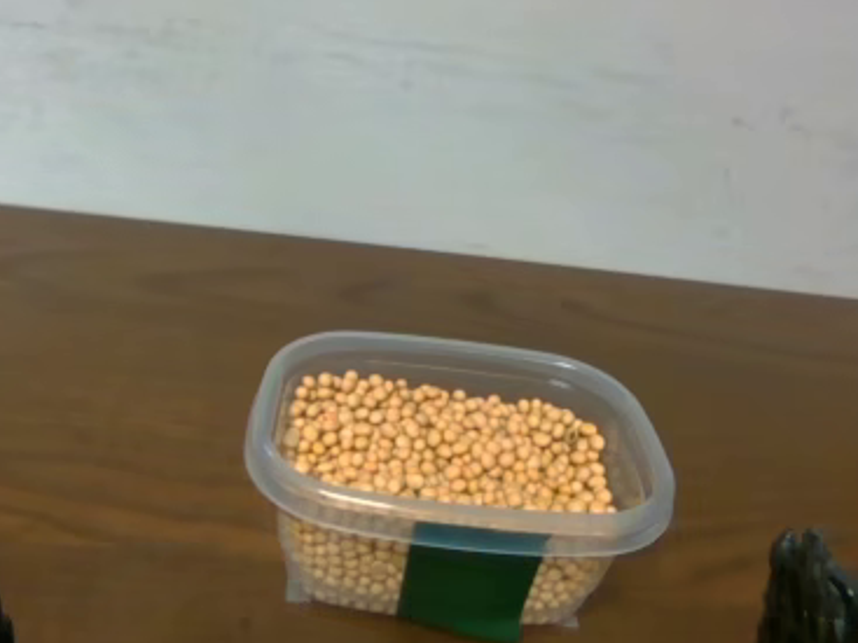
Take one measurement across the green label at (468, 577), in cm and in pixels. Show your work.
True span ≈ 4.5 cm
Edges: (408, 564), (529, 591)
Span in pixels = √((529 - 408)² + (591 - 564)²) = 124 px
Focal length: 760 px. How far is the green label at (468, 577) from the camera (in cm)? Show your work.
Distance = focal length · true span / span in pixels = 760 · 4.5 / 124 = 27.6 cm
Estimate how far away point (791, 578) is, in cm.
8.6
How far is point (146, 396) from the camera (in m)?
0.408
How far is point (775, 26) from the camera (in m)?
0.536
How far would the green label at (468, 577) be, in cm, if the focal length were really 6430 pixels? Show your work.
Distance = focal length · true span / span in pixels = 6430 · 4.5 / 124 = 233.3 cm
